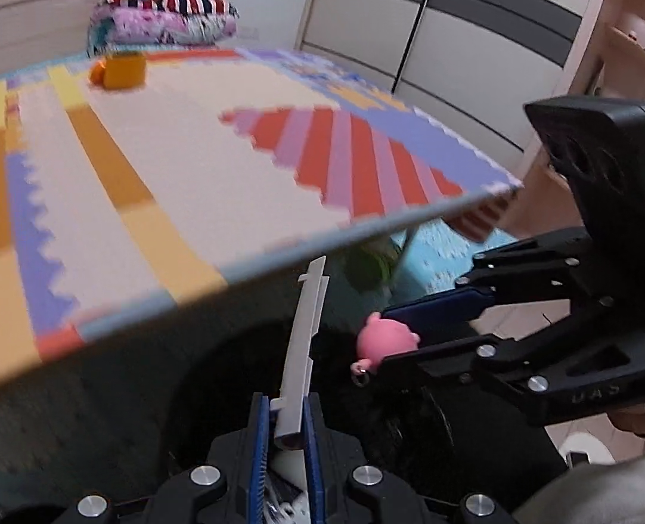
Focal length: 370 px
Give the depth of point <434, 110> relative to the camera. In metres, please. 1.803 m
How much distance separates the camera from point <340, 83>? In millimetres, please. 528 mm
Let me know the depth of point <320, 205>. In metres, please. 0.241 m
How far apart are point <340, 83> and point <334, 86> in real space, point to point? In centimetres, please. 3.6 cm
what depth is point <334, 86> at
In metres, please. 0.501 m
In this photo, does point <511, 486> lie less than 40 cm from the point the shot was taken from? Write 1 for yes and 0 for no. 1
